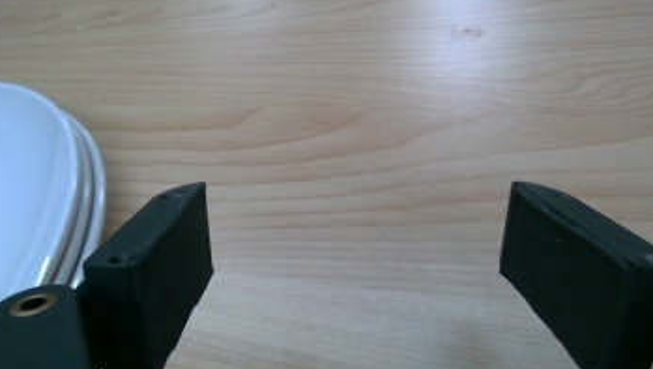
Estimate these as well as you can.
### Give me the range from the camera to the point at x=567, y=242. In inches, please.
Roughly 2.9 in from the viewpoint.

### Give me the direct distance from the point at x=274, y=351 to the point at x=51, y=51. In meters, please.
I get 0.255 m.

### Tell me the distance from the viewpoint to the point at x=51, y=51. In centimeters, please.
Estimated at 26.4 cm.

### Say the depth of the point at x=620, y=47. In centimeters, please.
Maybe 19.0 cm.

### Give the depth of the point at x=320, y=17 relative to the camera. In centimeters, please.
Estimated at 24.2 cm.

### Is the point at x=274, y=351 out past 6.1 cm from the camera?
yes

